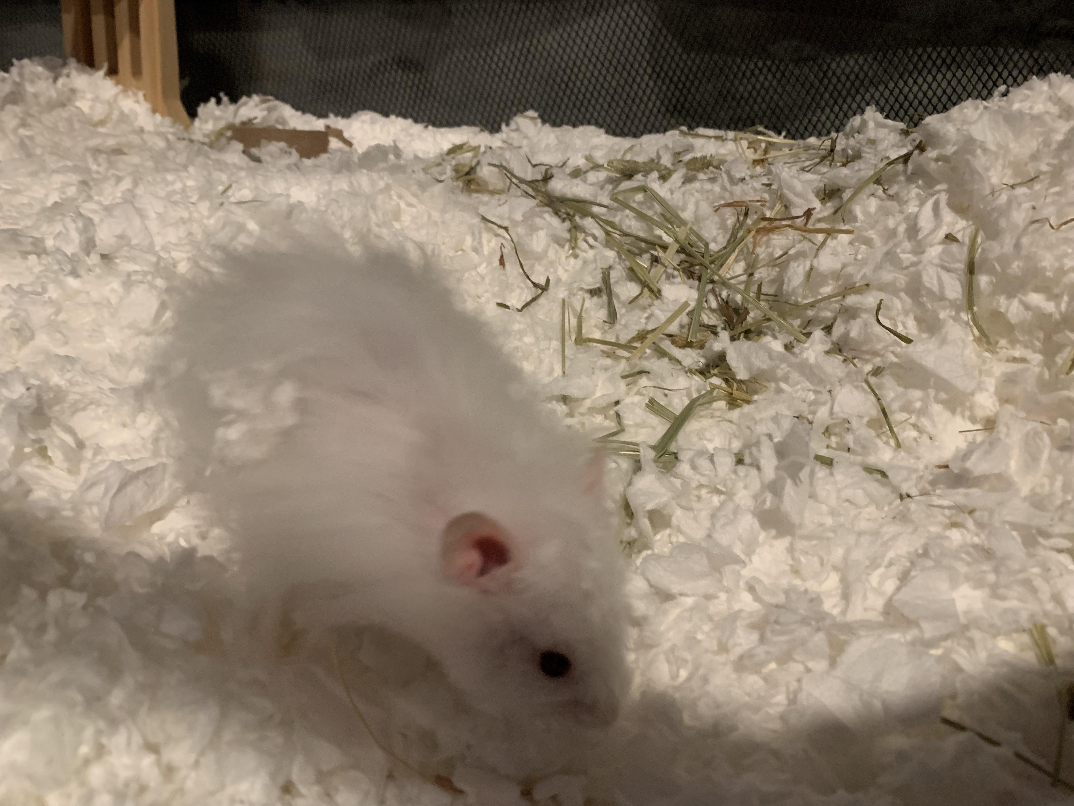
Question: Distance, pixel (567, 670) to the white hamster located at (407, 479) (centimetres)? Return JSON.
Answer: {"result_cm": 5.1}

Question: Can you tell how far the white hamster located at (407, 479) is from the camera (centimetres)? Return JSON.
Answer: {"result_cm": 18.2}

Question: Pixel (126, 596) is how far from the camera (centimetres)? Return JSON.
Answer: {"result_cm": 16.2}

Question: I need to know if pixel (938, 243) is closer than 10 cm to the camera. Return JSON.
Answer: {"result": false}

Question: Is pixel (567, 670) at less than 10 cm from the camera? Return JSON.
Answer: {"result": false}

